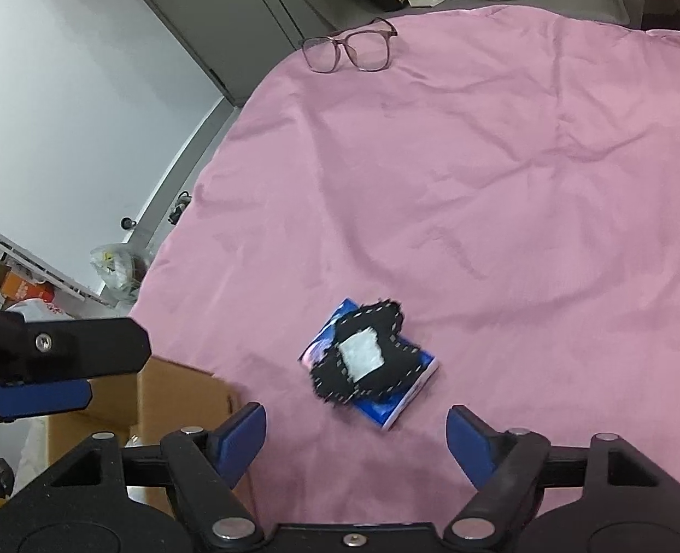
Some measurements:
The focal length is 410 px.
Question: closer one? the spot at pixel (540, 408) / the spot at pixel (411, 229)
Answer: the spot at pixel (540, 408)

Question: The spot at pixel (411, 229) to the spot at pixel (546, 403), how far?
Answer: 16.0 centimetres

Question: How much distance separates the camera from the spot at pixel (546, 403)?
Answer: 19.9 centimetres

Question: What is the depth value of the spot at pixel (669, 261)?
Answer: 19.7 centimetres

